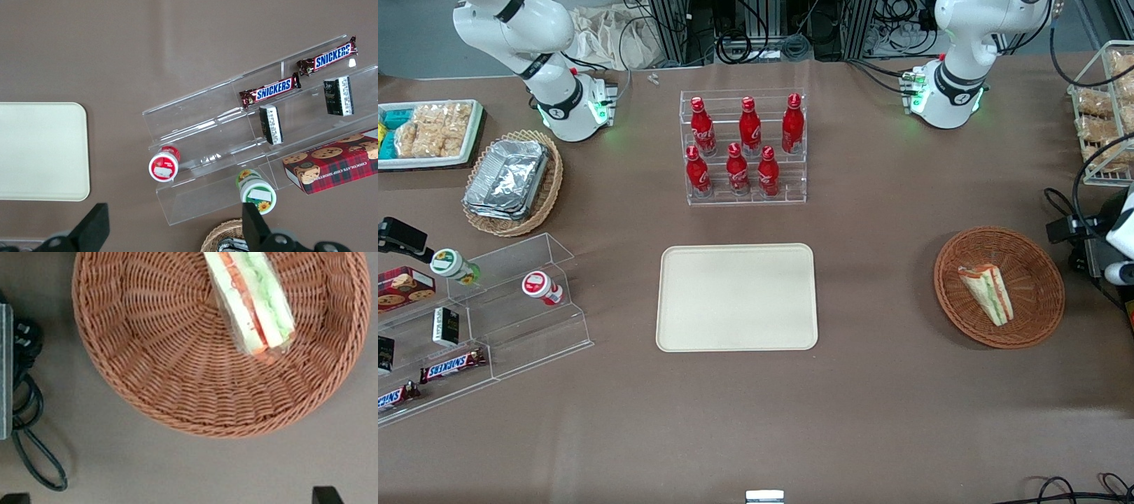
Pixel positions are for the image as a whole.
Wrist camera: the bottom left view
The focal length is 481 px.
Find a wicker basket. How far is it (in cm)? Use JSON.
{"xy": [125, 339], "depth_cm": 52.3}
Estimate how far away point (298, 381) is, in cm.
50.9
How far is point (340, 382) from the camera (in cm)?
47.9
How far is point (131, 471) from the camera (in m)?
0.604
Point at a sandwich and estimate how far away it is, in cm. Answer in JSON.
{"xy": [245, 281], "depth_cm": 42.0}
